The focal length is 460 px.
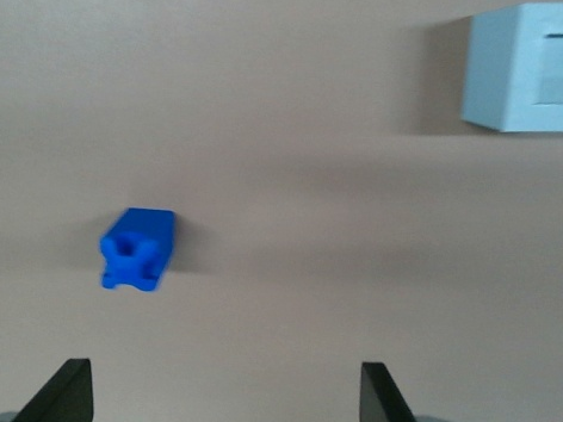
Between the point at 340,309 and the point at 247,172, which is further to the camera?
the point at 340,309

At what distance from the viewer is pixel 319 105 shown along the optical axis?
1.367 ft

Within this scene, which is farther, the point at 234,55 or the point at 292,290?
the point at 292,290

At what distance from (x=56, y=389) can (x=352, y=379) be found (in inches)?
17.18

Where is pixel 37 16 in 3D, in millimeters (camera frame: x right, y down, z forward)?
(-210, -168, 382)

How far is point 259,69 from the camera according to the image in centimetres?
40.5

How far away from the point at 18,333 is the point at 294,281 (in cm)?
29.6

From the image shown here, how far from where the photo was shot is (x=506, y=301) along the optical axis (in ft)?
1.599

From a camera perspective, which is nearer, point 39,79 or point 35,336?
point 39,79

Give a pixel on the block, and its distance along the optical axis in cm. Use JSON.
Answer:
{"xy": [136, 250], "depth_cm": 36.3}

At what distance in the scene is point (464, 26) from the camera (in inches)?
15.81

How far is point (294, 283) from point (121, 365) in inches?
8.25

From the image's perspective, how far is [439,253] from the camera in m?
0.467

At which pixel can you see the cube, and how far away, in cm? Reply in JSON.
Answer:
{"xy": [551, 68], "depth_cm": 35.2}

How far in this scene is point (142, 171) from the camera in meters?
0.428

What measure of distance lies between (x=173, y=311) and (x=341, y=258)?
18.2cm

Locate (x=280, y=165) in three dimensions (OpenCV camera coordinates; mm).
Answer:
(-1, -43, 432)

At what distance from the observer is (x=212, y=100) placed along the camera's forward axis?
0.411 meters

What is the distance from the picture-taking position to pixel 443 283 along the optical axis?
0.478 meters
